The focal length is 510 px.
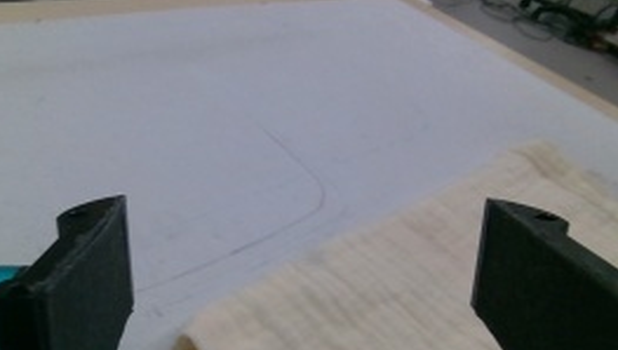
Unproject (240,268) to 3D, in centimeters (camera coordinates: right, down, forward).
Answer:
(-3.0, 4.0, 21.6)

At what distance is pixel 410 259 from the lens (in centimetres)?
25.1

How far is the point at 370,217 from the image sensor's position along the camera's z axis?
269 mm

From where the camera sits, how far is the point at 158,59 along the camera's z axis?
33.5 centimetres

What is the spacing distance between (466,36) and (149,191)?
0.43 metres

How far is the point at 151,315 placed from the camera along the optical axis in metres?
0.18

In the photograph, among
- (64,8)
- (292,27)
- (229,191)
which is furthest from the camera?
(292,27)

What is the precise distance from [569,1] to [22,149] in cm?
394.8

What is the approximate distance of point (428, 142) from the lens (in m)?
0.35

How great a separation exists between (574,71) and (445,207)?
9.476ft

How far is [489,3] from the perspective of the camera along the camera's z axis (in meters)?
3.45

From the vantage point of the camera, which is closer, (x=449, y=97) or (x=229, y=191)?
(x=229, y=191)

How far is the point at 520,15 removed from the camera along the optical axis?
134.39 inches

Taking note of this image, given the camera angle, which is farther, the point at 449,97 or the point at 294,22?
the point at 294,22

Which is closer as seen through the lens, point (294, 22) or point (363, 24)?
point (294, 22)

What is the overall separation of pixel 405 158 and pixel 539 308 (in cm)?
24.4

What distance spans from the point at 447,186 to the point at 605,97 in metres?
2.71

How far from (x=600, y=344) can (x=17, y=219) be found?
20.3 cm

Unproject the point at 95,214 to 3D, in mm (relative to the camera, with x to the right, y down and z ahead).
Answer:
(-38, 7, 87)

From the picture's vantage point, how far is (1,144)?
229 mm

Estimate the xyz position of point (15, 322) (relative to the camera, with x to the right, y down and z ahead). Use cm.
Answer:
(-3.8, 1.9, 6.1)

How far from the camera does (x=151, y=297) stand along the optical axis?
189 mm

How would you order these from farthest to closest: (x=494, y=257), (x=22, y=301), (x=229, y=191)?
(x=229, y=191) > (x=494, y=257) > (x=22, y=301)
